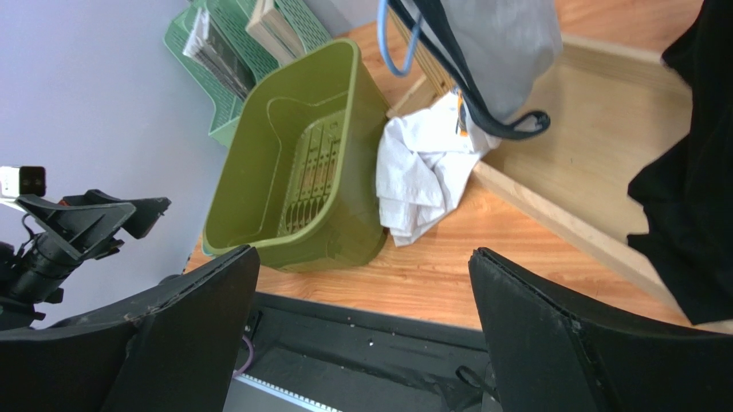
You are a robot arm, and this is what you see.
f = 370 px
In the photo, the dark fabric at [698, 166] is found to the right of the gripper.
Moving straight along its axis, the tool tip reaches the level of the dark fabric at [698, 166] after 14cm.
Relative to the end effector, the white cloth at [428, 156] falls on the right.
The fingertips would draw even with the white cloth at [428, 156] after a forward move of 33cm.
